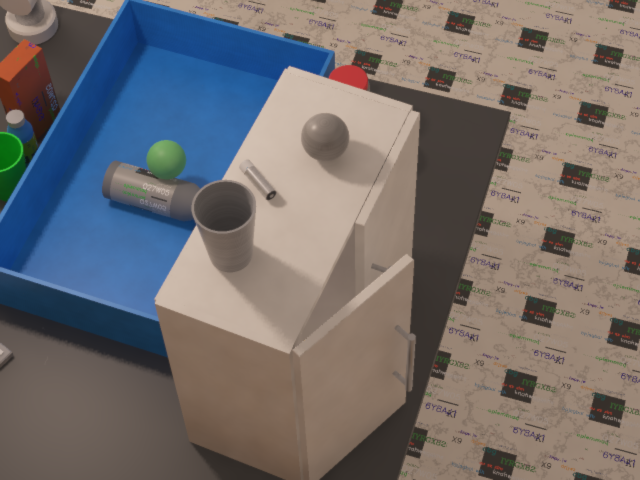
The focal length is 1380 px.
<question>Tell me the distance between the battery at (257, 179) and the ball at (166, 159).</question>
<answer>0.46 m</answer>
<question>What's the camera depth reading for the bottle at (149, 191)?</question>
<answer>2.34 m</answer>
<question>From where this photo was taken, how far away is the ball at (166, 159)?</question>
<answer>2.31 m</answer>
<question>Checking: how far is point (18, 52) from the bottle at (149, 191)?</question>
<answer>0.33 m</answer>
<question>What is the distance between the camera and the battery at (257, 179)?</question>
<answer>1.88 m</answer>
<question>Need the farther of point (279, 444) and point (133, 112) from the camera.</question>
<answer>Point (133, 112)</answer>
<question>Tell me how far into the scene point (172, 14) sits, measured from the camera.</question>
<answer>2.49 m</answer>
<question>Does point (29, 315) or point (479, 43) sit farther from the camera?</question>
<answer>Point (479, 43)</answer>
